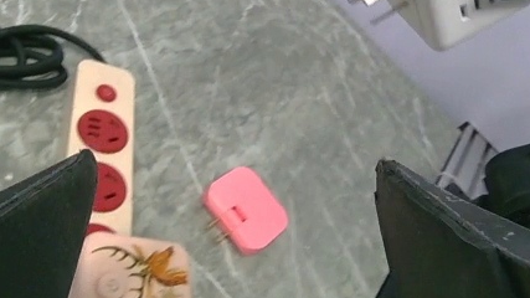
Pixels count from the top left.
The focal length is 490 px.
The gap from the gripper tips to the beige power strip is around 9.1 inches.
